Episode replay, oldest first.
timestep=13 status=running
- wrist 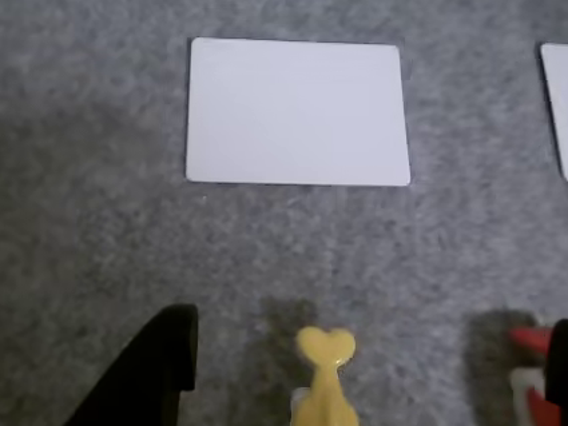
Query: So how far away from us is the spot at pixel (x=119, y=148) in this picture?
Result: 183 mm
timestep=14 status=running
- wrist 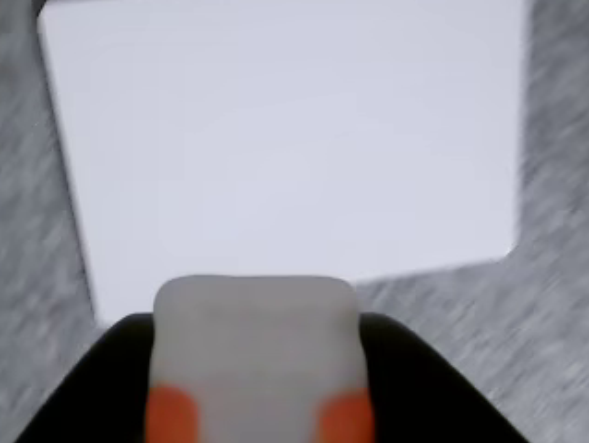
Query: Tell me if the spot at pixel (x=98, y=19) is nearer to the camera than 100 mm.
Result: no
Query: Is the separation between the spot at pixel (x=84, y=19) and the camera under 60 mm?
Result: no
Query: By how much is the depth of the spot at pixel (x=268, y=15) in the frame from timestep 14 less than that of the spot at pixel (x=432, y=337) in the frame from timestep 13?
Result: 45 mm
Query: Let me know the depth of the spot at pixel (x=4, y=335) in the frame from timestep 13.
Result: 163 mm
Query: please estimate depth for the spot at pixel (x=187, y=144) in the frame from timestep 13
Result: 188 mm
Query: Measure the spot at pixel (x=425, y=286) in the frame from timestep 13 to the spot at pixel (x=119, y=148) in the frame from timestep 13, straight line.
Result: 194 mm
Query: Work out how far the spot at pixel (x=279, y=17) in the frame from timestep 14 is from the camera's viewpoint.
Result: 157 mm
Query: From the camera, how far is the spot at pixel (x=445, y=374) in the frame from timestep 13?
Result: 199 mm
